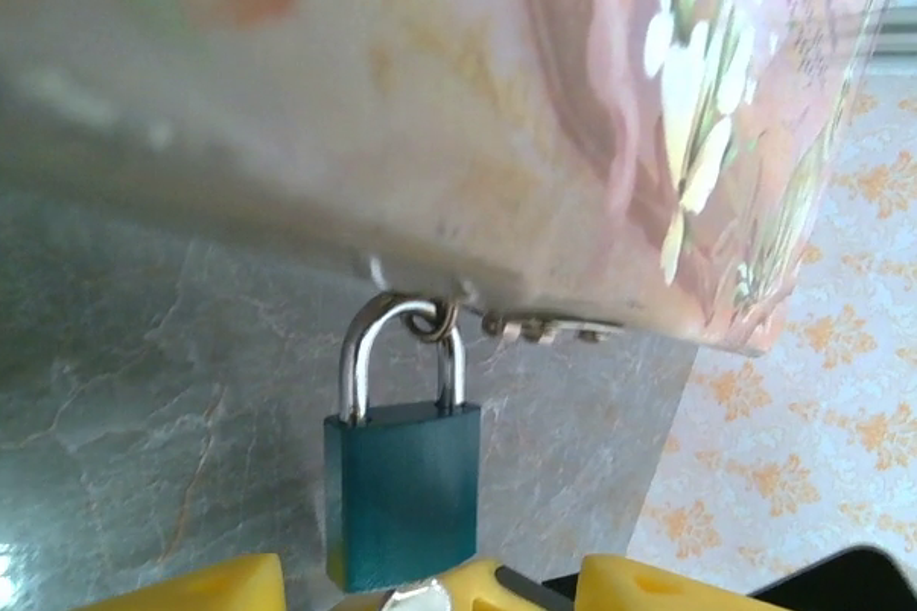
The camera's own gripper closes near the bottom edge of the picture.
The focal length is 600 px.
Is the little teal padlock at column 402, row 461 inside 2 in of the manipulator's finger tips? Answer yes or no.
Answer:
yes
